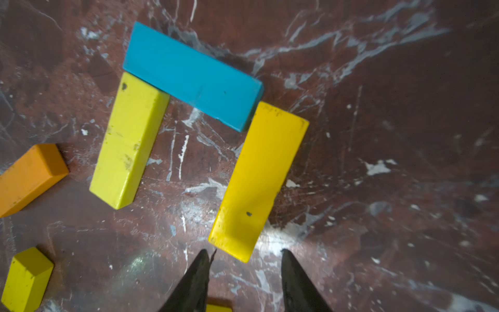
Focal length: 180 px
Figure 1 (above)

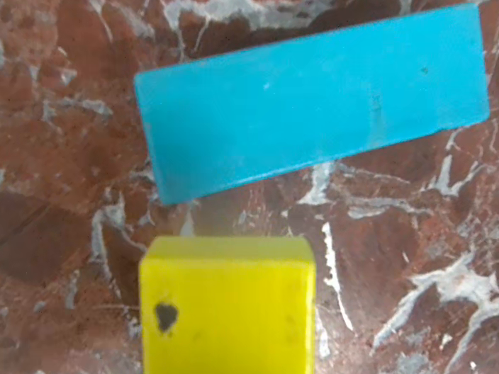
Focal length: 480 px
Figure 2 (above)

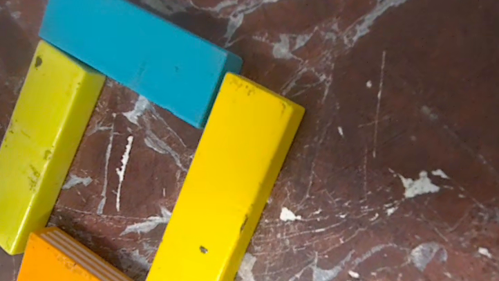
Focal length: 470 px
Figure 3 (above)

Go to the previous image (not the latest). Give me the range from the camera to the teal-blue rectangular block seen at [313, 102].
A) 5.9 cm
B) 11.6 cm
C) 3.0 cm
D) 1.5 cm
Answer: B) 11.6 cm
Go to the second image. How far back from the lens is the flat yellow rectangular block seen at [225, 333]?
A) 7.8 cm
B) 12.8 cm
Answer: A) 7.8 cm
